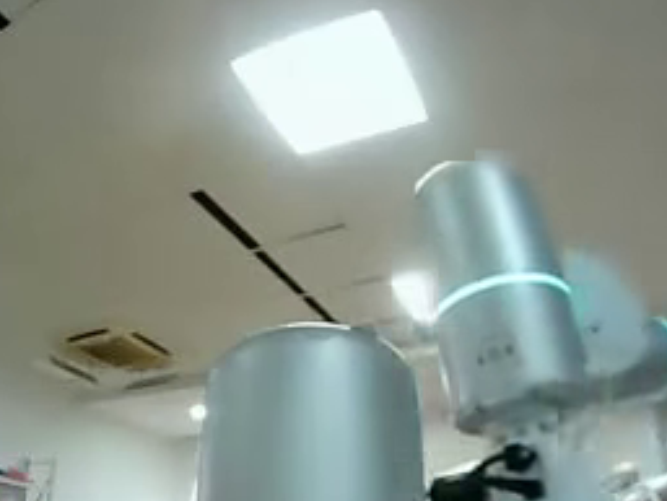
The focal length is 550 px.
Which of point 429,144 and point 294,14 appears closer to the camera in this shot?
point 294,14

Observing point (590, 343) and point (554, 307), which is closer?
point (554, 307)

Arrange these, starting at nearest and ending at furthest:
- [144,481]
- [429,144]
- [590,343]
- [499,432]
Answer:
[499,432]
[590,343]
[429,144]
[144,481]

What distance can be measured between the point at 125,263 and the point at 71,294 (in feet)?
2.095

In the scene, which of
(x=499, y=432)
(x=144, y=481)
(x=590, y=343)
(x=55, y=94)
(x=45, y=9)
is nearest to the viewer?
(x=499, y=432)

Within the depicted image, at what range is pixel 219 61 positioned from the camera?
80.26 inches

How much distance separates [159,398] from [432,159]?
144.97 inches

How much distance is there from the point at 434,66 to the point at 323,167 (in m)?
0.754

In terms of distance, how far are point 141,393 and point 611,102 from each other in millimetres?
4529

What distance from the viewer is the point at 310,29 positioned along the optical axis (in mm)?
1845

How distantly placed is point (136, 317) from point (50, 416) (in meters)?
1.865

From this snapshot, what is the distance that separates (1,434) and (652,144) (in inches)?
208.08

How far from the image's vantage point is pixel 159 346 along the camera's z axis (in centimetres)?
420.4

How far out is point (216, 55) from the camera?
2013mm

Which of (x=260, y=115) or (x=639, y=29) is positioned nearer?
(x=639, y=29)

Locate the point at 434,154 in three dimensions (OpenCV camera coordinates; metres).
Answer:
(0.458, -0.454, 2.484)

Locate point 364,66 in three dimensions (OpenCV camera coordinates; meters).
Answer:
(0.116, -0.701, 1.989)

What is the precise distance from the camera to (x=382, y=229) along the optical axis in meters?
2.972

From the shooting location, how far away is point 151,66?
79.79 inches

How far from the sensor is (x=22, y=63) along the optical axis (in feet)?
6.238

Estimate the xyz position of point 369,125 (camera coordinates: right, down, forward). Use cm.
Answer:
(14.9, -52.3, 224.6)

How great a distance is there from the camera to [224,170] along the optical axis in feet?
8.404

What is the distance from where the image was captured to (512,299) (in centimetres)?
32.8
